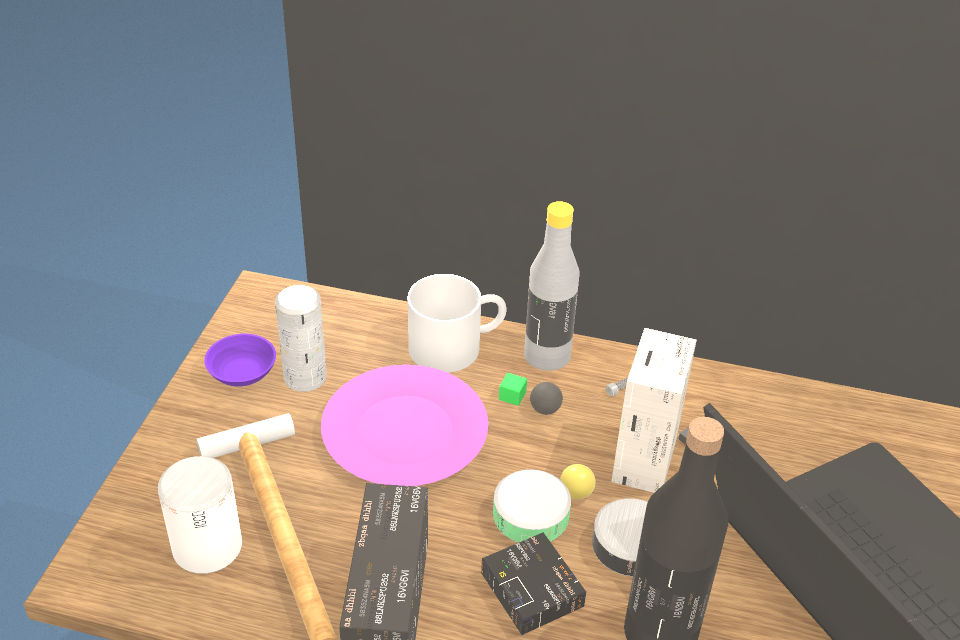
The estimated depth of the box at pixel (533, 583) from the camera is 122 centimetres.
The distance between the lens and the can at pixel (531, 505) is 129 centimetres.
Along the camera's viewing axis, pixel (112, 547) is 127 centimetres out.
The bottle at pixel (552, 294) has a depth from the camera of 141 centimetres.
